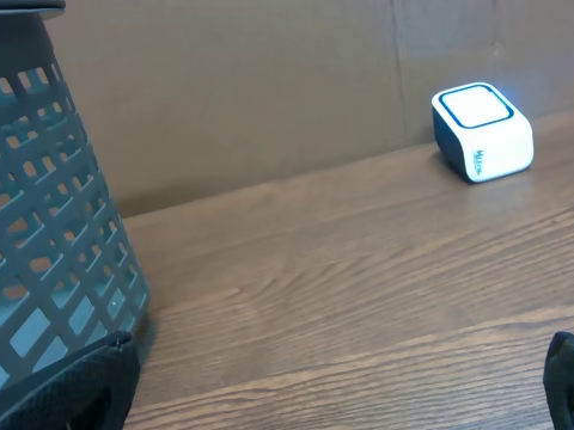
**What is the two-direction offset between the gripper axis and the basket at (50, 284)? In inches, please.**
It's 6.6 inches left and 2.5 inches down in the gripper's frame.

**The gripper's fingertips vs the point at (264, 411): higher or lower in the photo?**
The gripper's fingertips are higher in the photo.

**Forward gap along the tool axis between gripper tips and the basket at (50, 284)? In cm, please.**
Estimated 11.4 centimeters.

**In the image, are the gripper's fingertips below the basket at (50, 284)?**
Yes.

